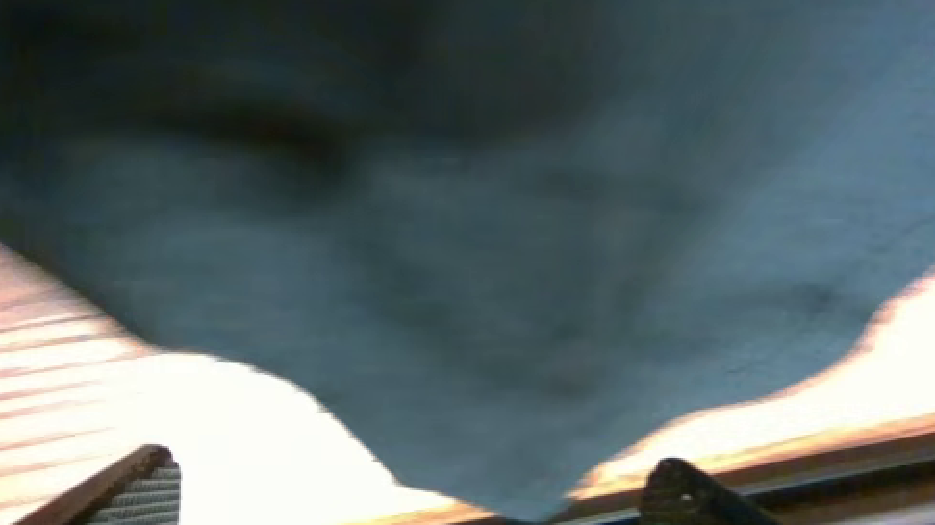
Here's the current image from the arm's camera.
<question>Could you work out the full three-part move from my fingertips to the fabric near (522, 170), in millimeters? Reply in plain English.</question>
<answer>16mm to the right, 44mm up and 16mm forward, relative to the hand.</answer>
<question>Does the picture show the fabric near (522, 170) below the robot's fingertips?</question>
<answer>No.</answer>
